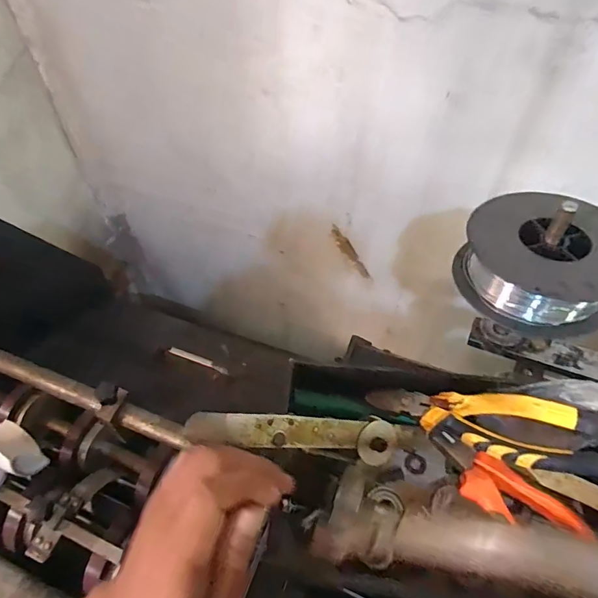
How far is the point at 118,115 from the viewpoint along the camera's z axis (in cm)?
85.6

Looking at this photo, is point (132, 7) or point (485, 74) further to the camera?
point (132, 7)

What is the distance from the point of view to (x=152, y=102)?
32.41 inches

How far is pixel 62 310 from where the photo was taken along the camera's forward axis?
780 mm

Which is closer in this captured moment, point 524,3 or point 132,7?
point 524,3

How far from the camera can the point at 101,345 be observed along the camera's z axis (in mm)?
849

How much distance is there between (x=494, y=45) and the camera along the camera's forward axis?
0.546 meters

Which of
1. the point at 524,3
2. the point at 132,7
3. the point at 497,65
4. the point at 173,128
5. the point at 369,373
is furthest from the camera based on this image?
the point at 173,128

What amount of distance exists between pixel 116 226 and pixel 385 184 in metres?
0.675

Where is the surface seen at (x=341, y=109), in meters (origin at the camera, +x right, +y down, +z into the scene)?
(0.056, -0.264, 0.659)

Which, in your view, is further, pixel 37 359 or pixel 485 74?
pixel 37 359

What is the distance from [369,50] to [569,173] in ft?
0.948

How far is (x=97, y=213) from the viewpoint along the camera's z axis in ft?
3.382

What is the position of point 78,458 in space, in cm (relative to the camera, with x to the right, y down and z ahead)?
(-27.7, 20.1, 53.7)

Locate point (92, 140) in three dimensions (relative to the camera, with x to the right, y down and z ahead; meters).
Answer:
(-0.425, -0.322, 0.902)

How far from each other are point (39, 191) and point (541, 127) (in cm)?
90.0

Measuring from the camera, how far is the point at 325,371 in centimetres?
36.6

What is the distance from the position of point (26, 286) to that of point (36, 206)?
1.001 ft

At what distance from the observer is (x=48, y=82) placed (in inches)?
32.31

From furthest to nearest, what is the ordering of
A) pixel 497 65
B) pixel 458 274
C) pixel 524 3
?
pixel 497 65, pixel 524 3, pixel 458 274

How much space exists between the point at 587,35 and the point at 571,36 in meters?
0.015

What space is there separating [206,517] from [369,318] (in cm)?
78.1

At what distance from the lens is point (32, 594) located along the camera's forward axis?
0.459 m
